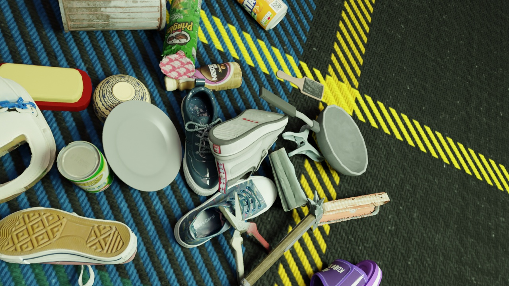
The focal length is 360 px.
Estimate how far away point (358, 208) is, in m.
0.811
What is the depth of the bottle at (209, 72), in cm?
80.6
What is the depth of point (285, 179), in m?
0.752
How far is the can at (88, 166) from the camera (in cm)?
63.0
